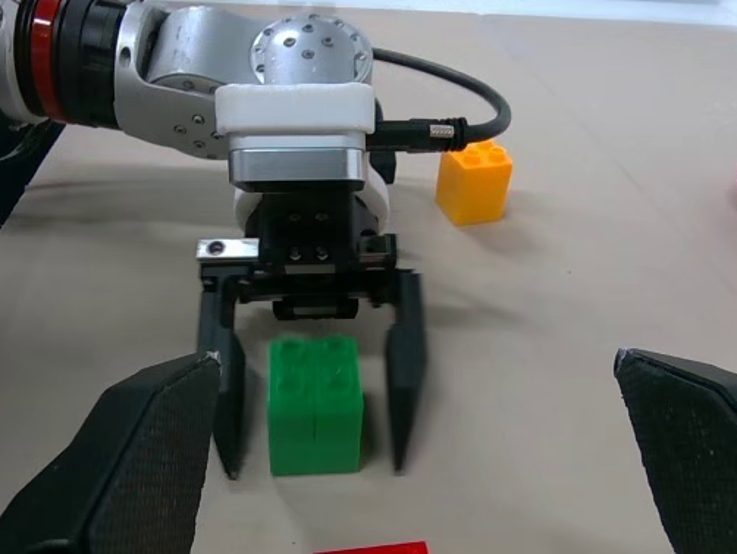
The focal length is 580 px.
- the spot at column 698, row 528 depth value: 7.8 cm.
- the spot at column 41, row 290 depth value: 27.8 cm.
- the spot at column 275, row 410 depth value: 19.2 cm.
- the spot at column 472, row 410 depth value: 24.4 cm.
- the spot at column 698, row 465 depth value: 7.8 cm.
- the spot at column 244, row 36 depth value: 26.7 cm.
